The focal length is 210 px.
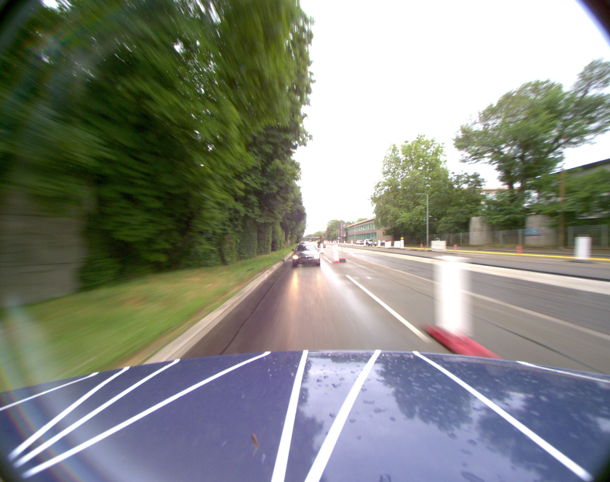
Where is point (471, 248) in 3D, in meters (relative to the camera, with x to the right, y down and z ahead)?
(26.35, 0.76, 34.04)

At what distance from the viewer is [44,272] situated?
6622mm

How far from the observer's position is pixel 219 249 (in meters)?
12.8

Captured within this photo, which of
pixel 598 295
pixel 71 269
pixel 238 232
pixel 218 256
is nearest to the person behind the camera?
pixel 598 295

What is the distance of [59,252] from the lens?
22.3ft

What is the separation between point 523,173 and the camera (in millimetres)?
27732

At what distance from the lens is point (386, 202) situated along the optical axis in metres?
53.5

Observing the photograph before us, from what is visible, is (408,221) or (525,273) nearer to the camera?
(525,273)

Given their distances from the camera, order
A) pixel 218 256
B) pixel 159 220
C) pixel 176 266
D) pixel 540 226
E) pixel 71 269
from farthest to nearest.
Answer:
pixel 540 226 → pixel 218 256 → pixel 176 266 → pixel 159 220 → pixel 71 269

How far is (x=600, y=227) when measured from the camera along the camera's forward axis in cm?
1973

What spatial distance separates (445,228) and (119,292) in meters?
44.3

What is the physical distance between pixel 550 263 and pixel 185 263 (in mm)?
20448

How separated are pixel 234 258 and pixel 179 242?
5.07m

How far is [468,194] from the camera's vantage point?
127 feet

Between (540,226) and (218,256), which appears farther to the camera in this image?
(540,226)

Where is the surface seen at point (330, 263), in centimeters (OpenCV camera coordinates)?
(187, 155, 1675)

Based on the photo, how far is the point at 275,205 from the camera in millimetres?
20581

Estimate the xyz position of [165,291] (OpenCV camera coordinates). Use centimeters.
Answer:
(-423, 144, 643)

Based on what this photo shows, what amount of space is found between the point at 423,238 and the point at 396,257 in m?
42.6

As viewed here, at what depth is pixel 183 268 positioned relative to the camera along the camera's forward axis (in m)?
11.6

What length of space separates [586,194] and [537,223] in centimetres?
710

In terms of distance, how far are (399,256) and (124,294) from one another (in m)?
20.5

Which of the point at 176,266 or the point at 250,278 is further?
the point at 176,266
